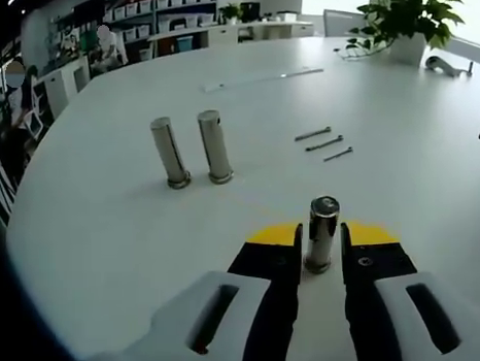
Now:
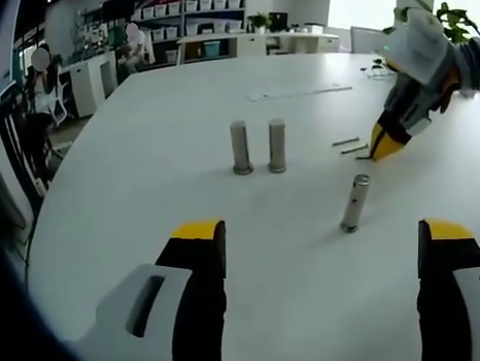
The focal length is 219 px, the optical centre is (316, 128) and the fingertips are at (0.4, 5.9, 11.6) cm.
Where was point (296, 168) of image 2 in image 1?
[245, 175]
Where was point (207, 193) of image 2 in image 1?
[135, 214]
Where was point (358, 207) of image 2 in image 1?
[327, 242]
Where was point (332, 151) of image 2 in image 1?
[294, 147]
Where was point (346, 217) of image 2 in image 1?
[312, 252]
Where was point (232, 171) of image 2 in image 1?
[166, 184]
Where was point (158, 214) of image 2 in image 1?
[88, 241]
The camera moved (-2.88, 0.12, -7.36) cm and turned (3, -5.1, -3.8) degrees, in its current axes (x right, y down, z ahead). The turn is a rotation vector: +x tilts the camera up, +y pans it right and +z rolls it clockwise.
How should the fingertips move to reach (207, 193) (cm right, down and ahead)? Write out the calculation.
Match in image 1: (135, 214)
Lens distortion: too large to triangulate
Estimated depth ~ 21.8 cm
Right of the camera ~ -12.3 cm
Down from the camera ~ 7.4 cm
From the fingertips = (right, down, depth) - fingertips = (-12.3, 7.4, 21.8) - (0.4, 5.9, 11.6) = (-12.7, 1.5, 10.2) cm
Would the fingertips close on that exact spot? no
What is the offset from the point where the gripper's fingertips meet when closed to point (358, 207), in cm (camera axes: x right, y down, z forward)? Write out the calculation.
Match in image 1: (327, 242)
Lens distortion: significant, but it mostly cancels in the depth
With the camera's turn undone = (327, 242) rotated by (-3, 5.1, 3.8) degrees = (339, 259)
Disparity in y = 259 - 207 = 52 px
Pixels from centre = 259 - 128 = 131 px
Depth = (focal length * move down - pixels from centre * move ahead) / disparity = (219 * 0.12 - 131 * (-7.36)) / 52 = (26.28 - (-964.16)) / 52 = 990.44 / 52 = 19.0 cm
Right of the camera ~ 3.9 cm
Down from the camera ~ 7.4 cm
From the fingertips = (right, down, depth) - fingertips = (3.9, 7.4, 19.0) - (0.4, 5.9, 11.6) = (3.5, 1.5, 7.4) cm
Would the fingertips close on that exact spot? no
